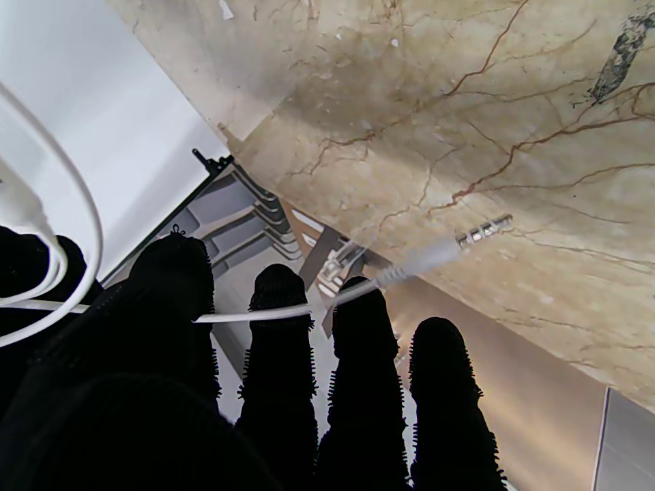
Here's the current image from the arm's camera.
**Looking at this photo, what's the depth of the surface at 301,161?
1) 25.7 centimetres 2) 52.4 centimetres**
2

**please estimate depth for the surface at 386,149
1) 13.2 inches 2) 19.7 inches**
1

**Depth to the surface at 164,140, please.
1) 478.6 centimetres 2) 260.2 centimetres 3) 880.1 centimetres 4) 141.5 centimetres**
4

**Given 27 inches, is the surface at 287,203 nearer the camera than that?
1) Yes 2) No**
2

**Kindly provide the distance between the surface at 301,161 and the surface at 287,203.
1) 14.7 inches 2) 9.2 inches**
1

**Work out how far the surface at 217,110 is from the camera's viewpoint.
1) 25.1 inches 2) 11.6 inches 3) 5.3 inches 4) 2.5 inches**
1

